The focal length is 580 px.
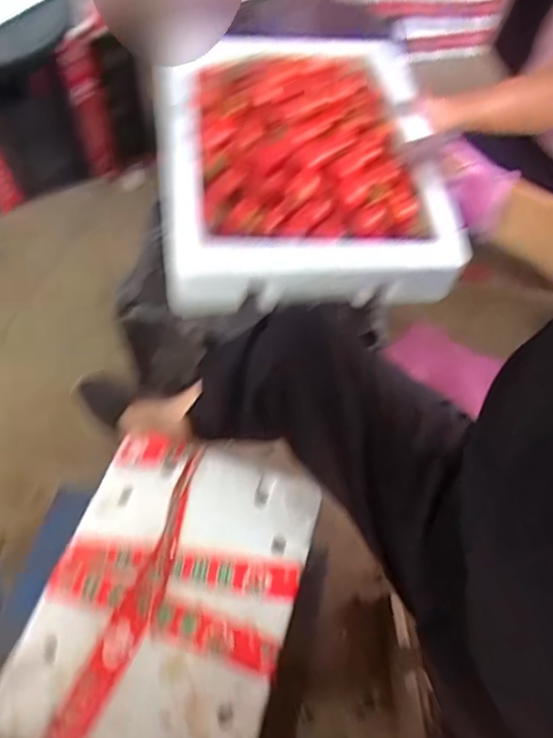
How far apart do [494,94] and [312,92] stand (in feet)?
0.70

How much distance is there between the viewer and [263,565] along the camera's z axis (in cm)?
65.7

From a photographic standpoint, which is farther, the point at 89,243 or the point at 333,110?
the point at 89,243

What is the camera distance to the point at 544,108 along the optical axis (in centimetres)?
70.5

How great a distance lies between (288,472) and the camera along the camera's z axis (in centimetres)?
71.5

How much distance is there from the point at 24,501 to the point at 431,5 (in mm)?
1313

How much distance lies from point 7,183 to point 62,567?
0.84 m

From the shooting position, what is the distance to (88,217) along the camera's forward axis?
1.26 metres

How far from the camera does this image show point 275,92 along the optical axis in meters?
0.61

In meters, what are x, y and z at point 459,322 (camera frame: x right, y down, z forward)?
(0.316, -0.079, 1.002)

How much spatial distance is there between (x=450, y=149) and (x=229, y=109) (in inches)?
8.72

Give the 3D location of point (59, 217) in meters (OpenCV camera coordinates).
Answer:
(-0.459, -0.321, 1.228)

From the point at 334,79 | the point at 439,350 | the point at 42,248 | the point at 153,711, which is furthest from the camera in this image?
the point at 42,248

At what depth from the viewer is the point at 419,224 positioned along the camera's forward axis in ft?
1.75

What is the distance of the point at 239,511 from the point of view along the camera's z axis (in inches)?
27.29

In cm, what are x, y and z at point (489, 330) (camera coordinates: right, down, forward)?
(37.2, -6.7, 101.2)

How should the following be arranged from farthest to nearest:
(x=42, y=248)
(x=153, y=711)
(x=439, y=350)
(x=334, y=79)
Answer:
(x=42, y=248) → (x=439, y=350) → (x=334, y=79) → (x=153, y=711)

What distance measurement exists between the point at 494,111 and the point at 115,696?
0.75m

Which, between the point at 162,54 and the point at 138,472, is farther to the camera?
the point at 162,54

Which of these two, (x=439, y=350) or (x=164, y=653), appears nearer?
(x=164, y=653)

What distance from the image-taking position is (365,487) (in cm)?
56.8

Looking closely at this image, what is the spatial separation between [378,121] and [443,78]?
1.01 meters

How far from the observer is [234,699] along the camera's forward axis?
22.91 inches
